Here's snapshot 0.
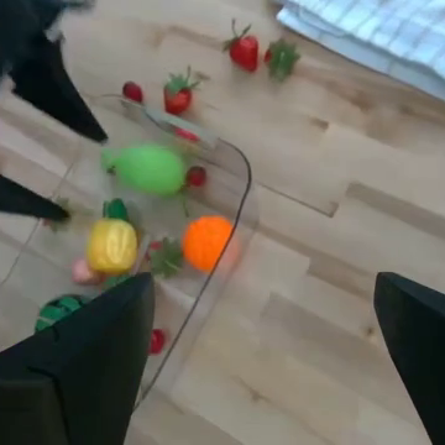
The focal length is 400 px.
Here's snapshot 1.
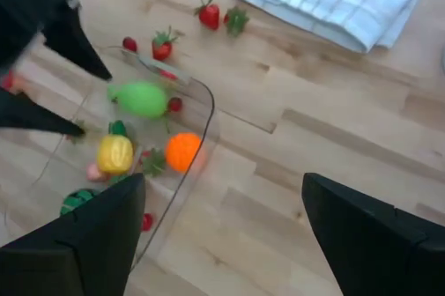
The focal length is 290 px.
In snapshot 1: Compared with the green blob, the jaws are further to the right in the image.
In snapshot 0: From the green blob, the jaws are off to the right as seen in the photo.
